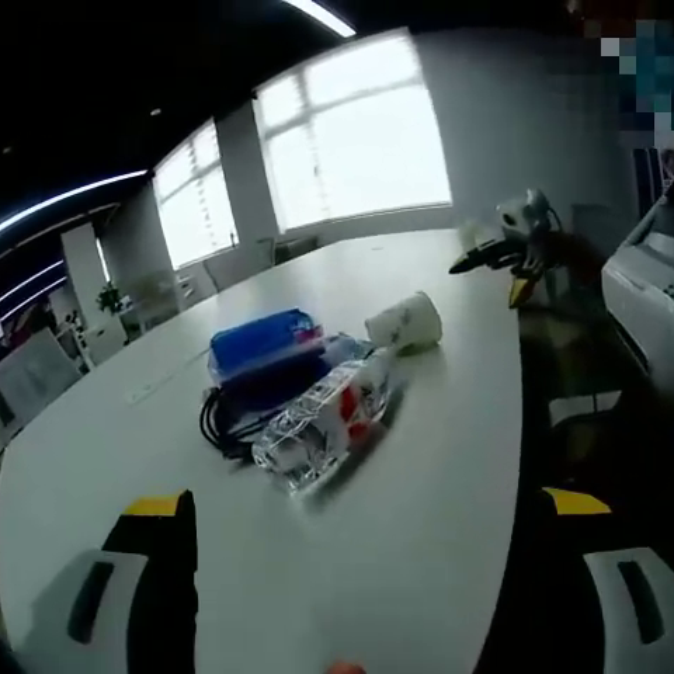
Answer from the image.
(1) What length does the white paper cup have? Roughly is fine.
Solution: around 9 cm
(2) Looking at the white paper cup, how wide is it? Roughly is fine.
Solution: around 6 cm
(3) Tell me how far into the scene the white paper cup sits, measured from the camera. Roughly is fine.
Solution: around 36 cm
